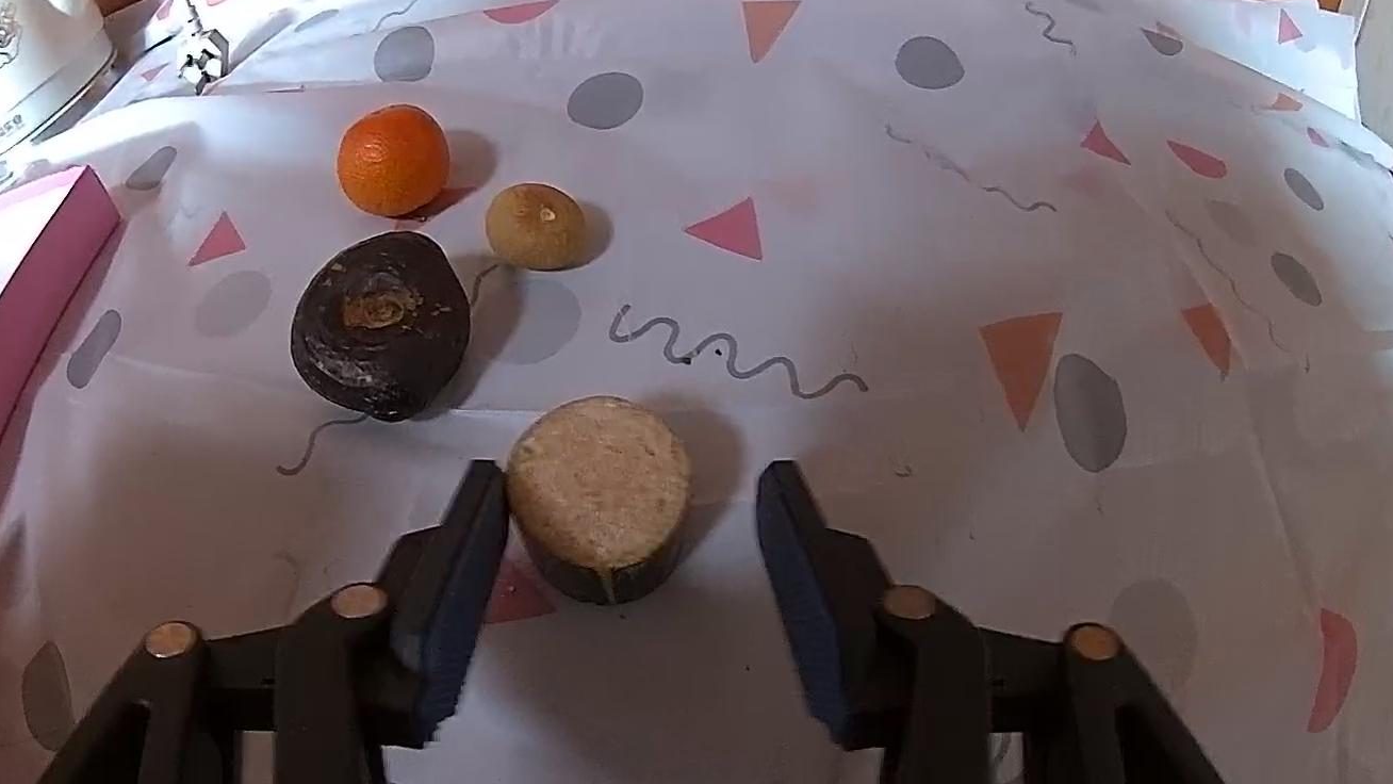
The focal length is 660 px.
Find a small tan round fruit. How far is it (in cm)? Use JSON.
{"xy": [537, 226], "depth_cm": 18.4}
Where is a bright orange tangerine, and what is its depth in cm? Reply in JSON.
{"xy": [393, 160], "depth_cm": 19.8}
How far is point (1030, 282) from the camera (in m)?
0.174
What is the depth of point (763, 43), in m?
0.260
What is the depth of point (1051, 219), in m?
0.193
